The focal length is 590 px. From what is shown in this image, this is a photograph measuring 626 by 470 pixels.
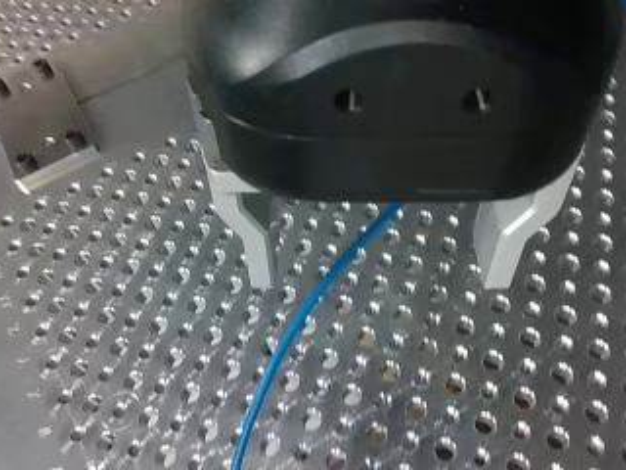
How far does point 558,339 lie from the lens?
256 millimetres

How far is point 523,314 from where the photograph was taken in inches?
10.44

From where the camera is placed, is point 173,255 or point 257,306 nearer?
point 257,306

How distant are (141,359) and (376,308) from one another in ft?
0.369

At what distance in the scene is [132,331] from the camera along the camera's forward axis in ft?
0.944

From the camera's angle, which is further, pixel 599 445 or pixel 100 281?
pixel 100 281

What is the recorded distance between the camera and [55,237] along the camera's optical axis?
0.327 m

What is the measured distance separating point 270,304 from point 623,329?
0.521 ft

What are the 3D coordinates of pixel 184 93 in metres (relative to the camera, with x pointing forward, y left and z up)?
(0.380, 0.080, 0.089)

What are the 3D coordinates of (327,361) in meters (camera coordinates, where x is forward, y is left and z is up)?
(0.267, -0.007, -0.057)

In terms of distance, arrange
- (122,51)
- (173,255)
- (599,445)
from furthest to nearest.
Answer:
(122,51), (173,255), (599,445)

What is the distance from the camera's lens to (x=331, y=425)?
0.249 m

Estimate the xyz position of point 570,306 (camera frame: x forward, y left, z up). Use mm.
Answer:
(264, -116, -32)

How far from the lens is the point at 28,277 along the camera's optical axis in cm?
31.5

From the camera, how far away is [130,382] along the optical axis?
0.897 feet

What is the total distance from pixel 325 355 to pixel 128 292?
10.7 centimetres

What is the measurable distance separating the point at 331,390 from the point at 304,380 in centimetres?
1.3

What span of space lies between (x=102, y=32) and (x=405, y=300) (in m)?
0.298

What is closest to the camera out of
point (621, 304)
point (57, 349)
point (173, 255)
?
point (621, 304)

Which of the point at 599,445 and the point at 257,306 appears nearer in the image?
the point at 599,445

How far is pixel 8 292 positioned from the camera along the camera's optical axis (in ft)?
1.019

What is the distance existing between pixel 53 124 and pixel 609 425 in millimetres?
341

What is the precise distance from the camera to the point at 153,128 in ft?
1.202
